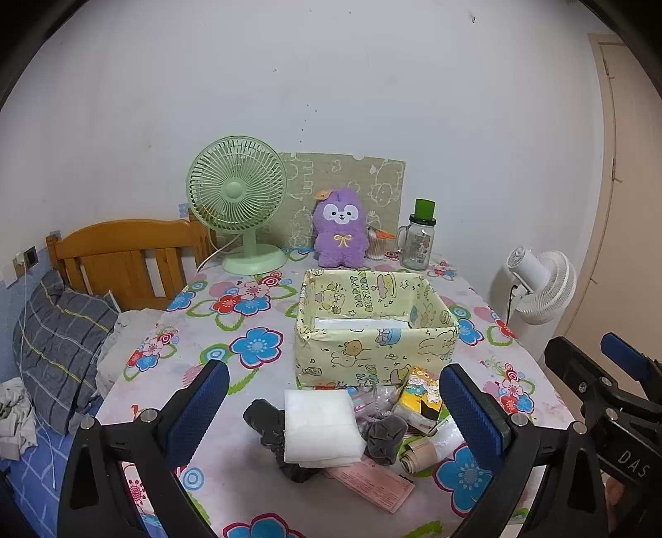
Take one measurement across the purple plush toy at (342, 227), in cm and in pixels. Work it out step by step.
Actual size ≈ 12.7 cm
Endpoints: (317, 230), (365, 226)
Size in the image = √((365 - 317)² + (230 - 226)²) = 48 px
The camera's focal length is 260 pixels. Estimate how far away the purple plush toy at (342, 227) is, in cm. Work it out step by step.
Depth = focal length × actual size / size in the image = 260 × 12.7 / 48 = 68.8 cm
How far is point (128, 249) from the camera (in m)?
0.667
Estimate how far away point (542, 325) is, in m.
1.036
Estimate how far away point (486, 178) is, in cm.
67.7
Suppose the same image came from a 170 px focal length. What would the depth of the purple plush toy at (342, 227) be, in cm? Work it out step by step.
Depth = focal length × actual size / size in the image = 170 × 12.7 / 48 = 45.0 cm
